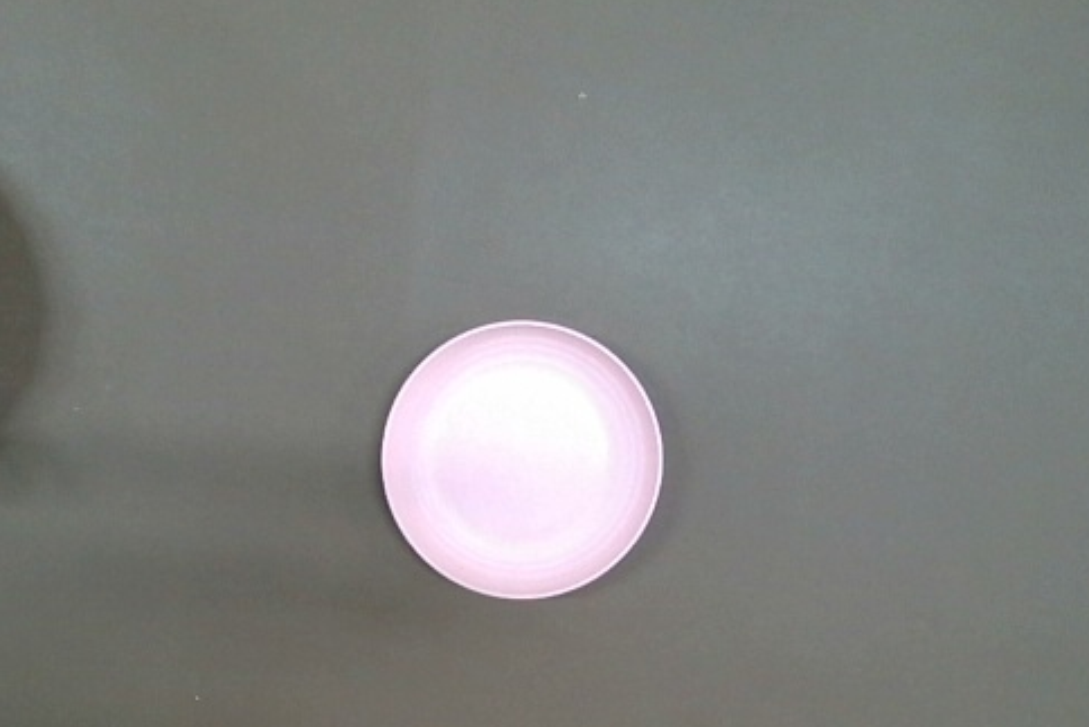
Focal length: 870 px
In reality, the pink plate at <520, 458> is 7.7 inches wide.
